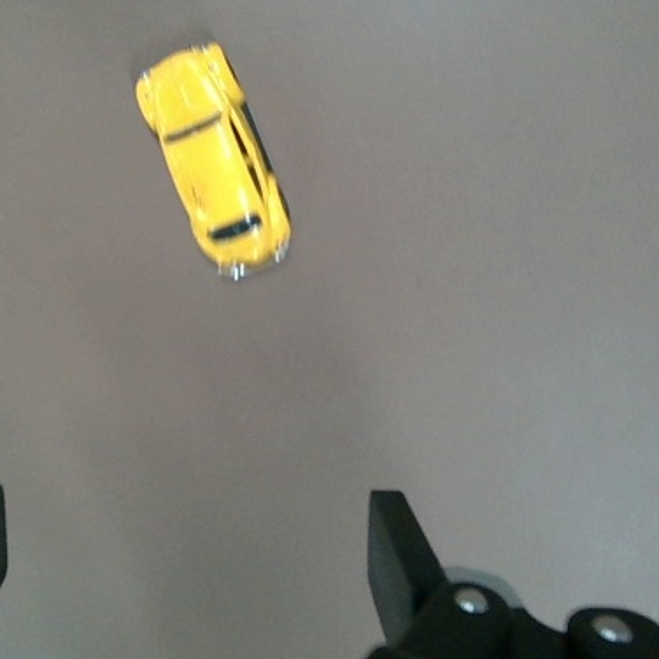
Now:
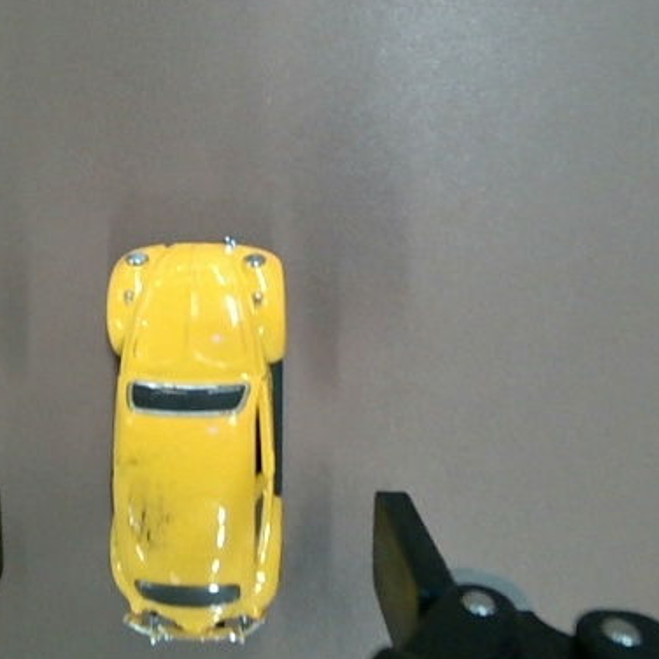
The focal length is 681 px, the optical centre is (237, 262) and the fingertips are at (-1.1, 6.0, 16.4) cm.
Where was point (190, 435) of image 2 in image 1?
[200, 143]
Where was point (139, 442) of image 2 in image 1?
[178, 158]
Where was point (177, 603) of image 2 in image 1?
[233, 237]
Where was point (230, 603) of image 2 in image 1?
[261, 231]
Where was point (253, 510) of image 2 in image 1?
[248, 173]
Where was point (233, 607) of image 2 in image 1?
[265, 236]
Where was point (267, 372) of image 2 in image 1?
[235, 108]
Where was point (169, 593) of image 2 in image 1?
[225, 231]
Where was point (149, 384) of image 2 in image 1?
[172, 131]
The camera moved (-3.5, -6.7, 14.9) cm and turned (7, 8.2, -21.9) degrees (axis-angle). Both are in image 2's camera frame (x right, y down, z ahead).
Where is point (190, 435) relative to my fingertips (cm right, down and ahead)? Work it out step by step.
Match in image 1: (200, 143)
Lens distortion: small
Without the rotation = (200, 143) rotated by (-7, -8.2, 21.9) degrees = (136, 201)
Shift in y = 201 - 435 = -234 px
Pixels from centre = 201 - 262 = -61 px
Depth = (focal length × move down - pixels from centre × move ahead) / shift = (681 × (-6.7) - (-61) × 14.9) / (-234) = (-4562.7 - (-908.9)) / (-234) = -3653.8 / (-234) = 15.6 cm
Right of the camera = (x - centre x) × depth / focal length = (190 - 237) × 15.6 / 681 = -1.1 cm
Down from the camera = (y - centre y) × depth / focal length = (435 - 262) × 15.6 / 681 = 4.0 cm
From the fingertips = (right, down, depth) - fingertips = (-1.1, 4.0, 15.6) - (-1.1, 6.0, 16.4) = (0.0, -2.0, -0.8) cm
Would the fingertips close on that exact spot? no
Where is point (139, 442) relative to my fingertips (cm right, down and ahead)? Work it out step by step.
Match in image 1: (178, 158)
Lens distortion: small
Without the rotation = (178, 158) rotated by (-7, -8.2, 21.9) degrees = (110, 206)
Shift in y = 206 - 442 = -236 px
Pixels from centre = 206 - 262 = -56 px
Depth = (focal length × move down - pixels from centre × move ahead) / shift = (681 × (-6.7) - (-56) × 14.9) / (-236) = (-4562.7 - (-834.4)) / (-236) = -3728.3 / (-236) = 15.8 cm
Right of the camera = (x - centre x) × depth / focal length = (139 - 237) × 15.8 / 681 = -2.3 cm
Down from the camera = (y - centre y) × depth / focal length = (442 - 262) × 15.8 / 681 = 4.2 cm
From the fingertips = (right, down, depth) - fingertips = (-2.3, 4.2, 15.8) - (-1.1, 6.0, 16.4) = (-1.2, -1.8, -0.6) cm
Would the fingertips close on that exact spot? no
